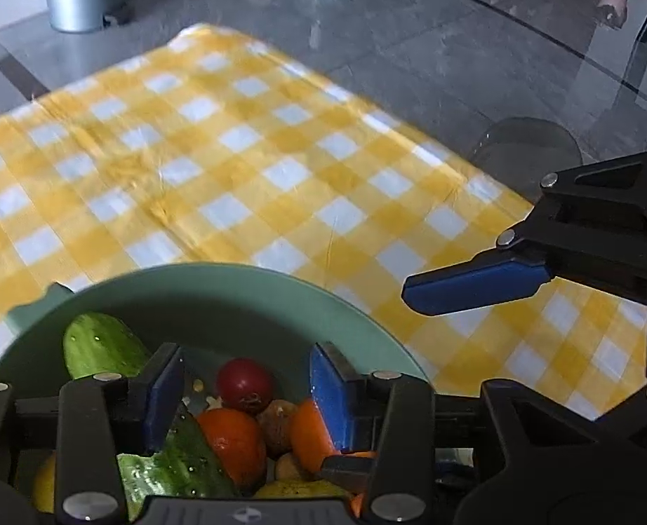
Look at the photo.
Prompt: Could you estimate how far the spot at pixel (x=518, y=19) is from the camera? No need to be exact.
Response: 1822 mm.

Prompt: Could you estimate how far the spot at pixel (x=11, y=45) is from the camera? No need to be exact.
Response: 1218 mm.

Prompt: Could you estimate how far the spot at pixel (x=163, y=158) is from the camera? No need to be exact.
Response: 393 mm.

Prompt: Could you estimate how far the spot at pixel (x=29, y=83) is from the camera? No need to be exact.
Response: 1115 mm.

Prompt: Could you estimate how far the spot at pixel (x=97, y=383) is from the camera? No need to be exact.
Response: 101 mm.

